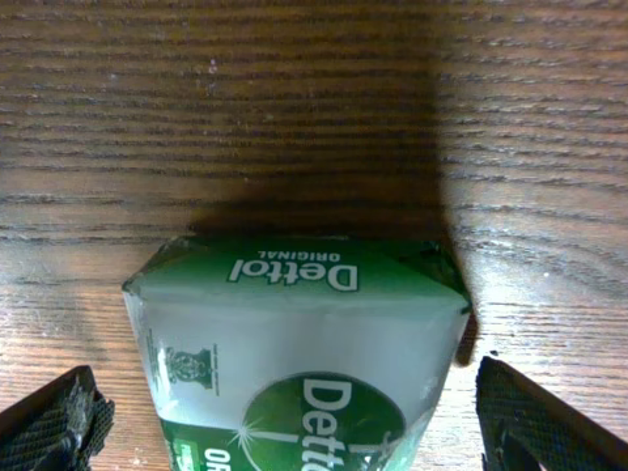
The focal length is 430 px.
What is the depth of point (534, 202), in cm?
8.5
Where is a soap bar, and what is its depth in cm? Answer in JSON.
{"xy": [297, 331], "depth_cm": 6.3}
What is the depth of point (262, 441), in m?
0.07
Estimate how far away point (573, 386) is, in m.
0.10
